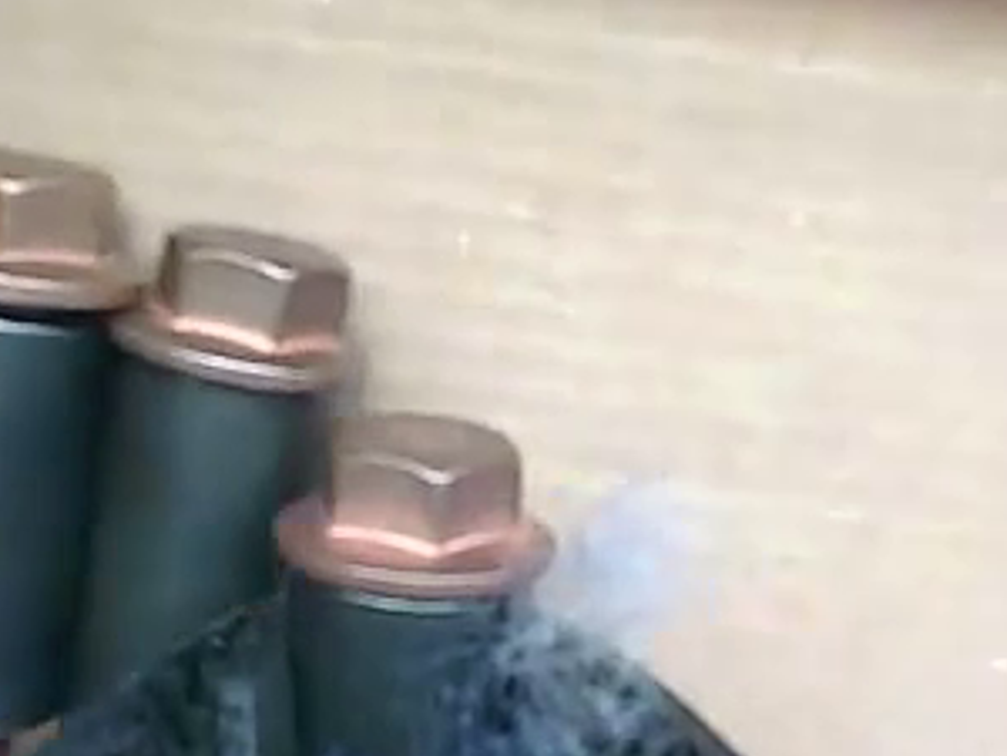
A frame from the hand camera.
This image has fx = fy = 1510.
> Looking at the picture, what's the actual width of the copper-coloured hex-head bolt at pixel <243, 310>?
15 millimeters.
> How far away from the viewer does the cardboard box at pixel <867, 42> sit?
A: 52 millimeters
B: 135 millimeters
C: 84 millimeters
D: 218 millimeters
B
